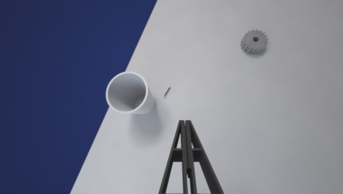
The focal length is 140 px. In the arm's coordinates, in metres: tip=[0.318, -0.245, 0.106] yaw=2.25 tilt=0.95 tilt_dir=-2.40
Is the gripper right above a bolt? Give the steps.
Bolt: at (166, 92)
Spot straight below the gripper: (185, 128)
Error right in the image ~ -0.039 m
Error up in the image ~ 0.079 m
Image right, in the arm's axes = (cos(yaw), sin(yaw)) = (cos(2.25), sin(2.25)) = (-0.628, 0.778)
Image up, in the arm's axes = (-sin(yaw), cos(yaw)) = (-0.778, -0.628)
Move = error right * image right + error up * image up = -0.039 * (-0.628, 0.778) + 0.079 * (-0.778, -0.628) = (-0.037, -0.080) m
Goal = tip + move = (0.318, -0.245) + (-0.037, -0.080) = (0.281, -0.325) m
Length of the move = sqrt((-0.037)**2 + (-0.080)**2) = 0.088 m
Lined up (within 0.02 m)? 0.088 >= 0.02, so no
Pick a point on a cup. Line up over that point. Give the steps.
Cup: at (129, 94)
Spot straight below the gripper: (185, 128)
Error right in the image ~ -0.111 m
Error up in the image ~ 0.069 m
Image right, in the arm's axes = (cos(yaw), sin(yaw)) = (cos(2.25), sin(2.25)) = (-0.628, 0.778)
Image up, in the arm's axes = (-sin(yaw), cos(yaw)) = (-0.778, -0.628)
Move = error right * image right + error up * image up = -0.111 * (-0.628, 0.778) + 0.069 * (-0.778, -0.628) = (0.016, -0.130) m
Goal = tip + move = (0.318, -0.245) + (0.016, -0.130) = (0.334, -0.375) m
Length of the move = sqrt(0.016**2 + (-0.130)**2) = 0.131 m
Already lined up (within 0.02 m)? 0.131 >= 0.02, so no
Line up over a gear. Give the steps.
Gear: at (252, 45)
Spot straight below the gripper: (185, 128)
Error right in the image ~ 0.144 m
Error up in the image ~ 0.169 m
Image right, in the arm's axes = (cos(yaw), sin(yaw)) = (cos(2.25), sin(2.25)) = (-0.628, 0.778)
Image up, in the arm's axes = (-sin(yaw), cos(yaw)) = (-0.778, -0.628)
Move = error right * image right + error up * image up = 0.144 * (-0.628, 0.778) + 0.169 * (-0.778, -0.628) = (-0.222, 0.006) m
Goal = tip + move = (0.318, -0.245) + (-0.222, 0.006) = (0.096, -0.239) m
Length of the move = sqrt((-0.222)**2 + 0.006**2) = 0.222 m
Already lined up (within 0.02 m)? 0.222 >= 0.02, so no
